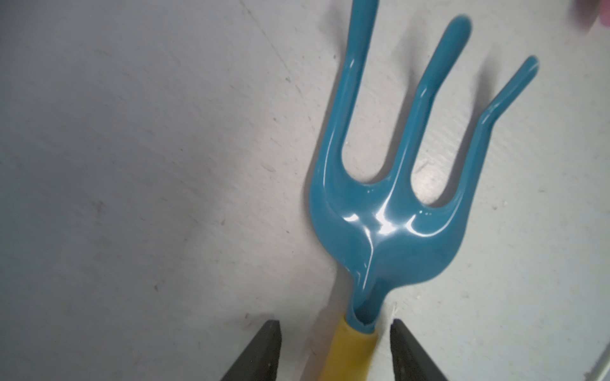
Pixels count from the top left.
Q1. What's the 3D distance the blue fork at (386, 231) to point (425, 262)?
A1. 2.2 cm

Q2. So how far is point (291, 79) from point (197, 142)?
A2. 4.6 cm

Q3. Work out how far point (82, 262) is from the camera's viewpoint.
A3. 8.8 cm

